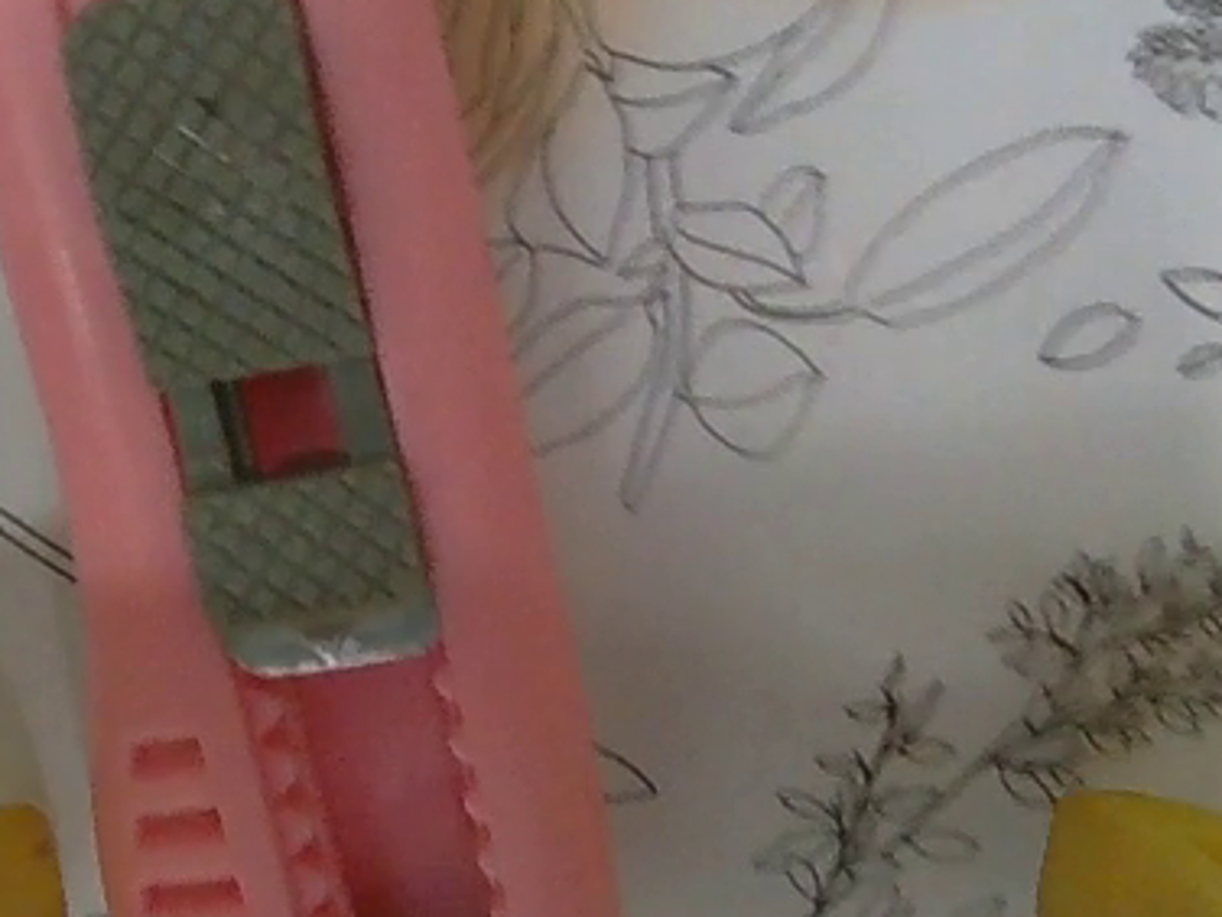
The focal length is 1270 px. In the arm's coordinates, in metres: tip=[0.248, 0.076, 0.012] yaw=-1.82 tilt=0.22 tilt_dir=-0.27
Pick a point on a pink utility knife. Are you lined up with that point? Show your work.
Pink utility knife: pixel (271, 414)
Spot straight below the gripper: (555, 863)
Error right in the picture ≈ -0.017 m
Error up in the picture ≈ 0.037 m
Picture right, in the arm's axes = (cos(yaw), sin(yaw)) = (cos(-1.82), sin(-1.82)) = (-0.247, -0.969)
Picture up, in the arm's axes = (-sin(yaw), cos(yaw)) = (0.969, -0.247)
Move = error right × picture right + error up × picture up = -0.017 × (-0.247, -0.969) + 0.037 × (0.969, -0.247) = (0.040, 0.007) m
Goal = tip + move = (0.248, 0.076) + (0.040, 0.007) = (0.288, 0.083) m
Length of the move = √(0.040² + 0.007²) = 0.041 m
Lined up (within 0.02 m)? 0.041 ≥ 0.02, so no
